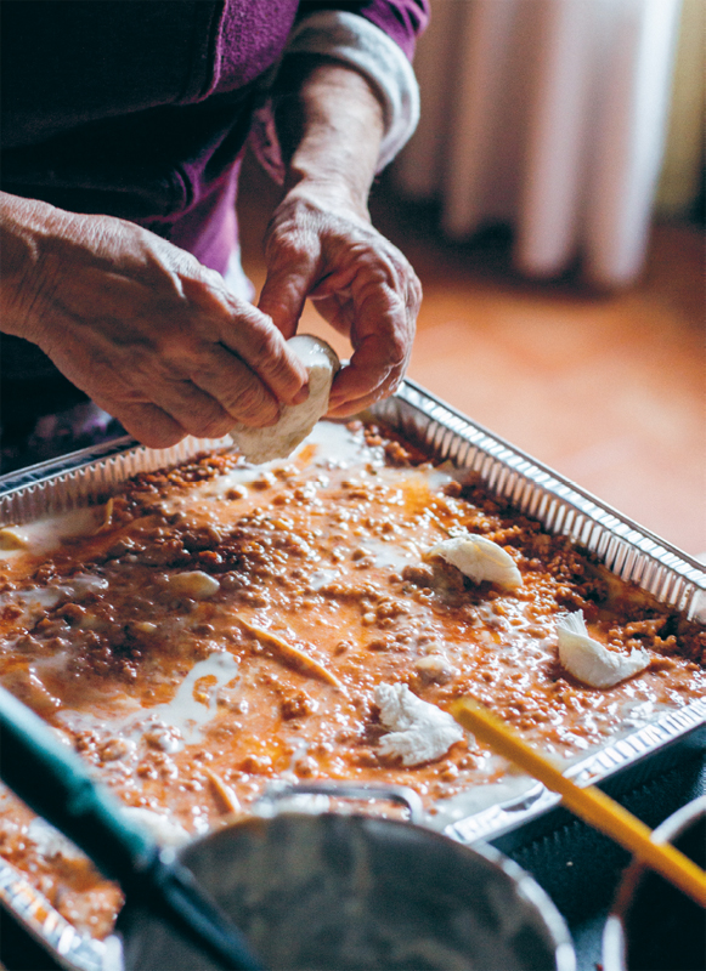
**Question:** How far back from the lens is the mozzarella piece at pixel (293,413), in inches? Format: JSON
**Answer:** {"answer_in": 27.2}

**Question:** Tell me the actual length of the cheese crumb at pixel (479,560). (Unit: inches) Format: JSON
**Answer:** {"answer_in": 1.7}

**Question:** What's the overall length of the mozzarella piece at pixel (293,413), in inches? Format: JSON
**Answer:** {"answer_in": 2.7}

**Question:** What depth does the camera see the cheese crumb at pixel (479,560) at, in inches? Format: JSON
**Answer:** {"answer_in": 27.3}

